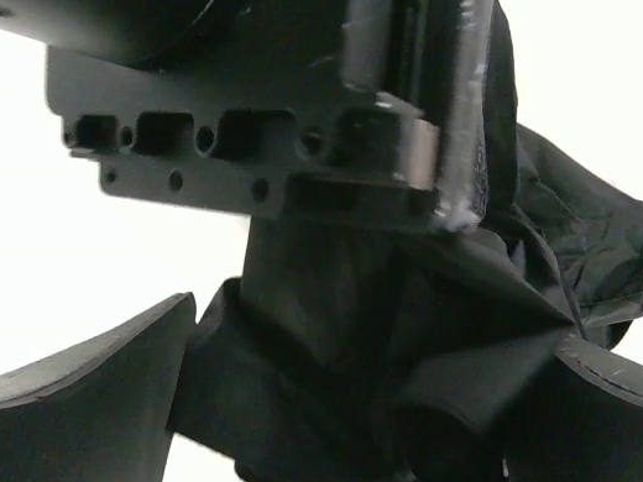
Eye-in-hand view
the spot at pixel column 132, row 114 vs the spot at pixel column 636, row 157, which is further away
the spot at pixel column 636, row 157
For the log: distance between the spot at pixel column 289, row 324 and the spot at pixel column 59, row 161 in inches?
around 4.4 inches
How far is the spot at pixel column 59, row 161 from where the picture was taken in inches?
around 6.8 inches
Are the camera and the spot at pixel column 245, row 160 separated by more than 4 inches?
no
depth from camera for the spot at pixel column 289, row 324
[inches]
around 4.7 inches
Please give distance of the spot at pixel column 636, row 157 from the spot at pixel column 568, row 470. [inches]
around 5.9 inches
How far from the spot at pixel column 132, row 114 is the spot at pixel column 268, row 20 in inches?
around 1.2 inches
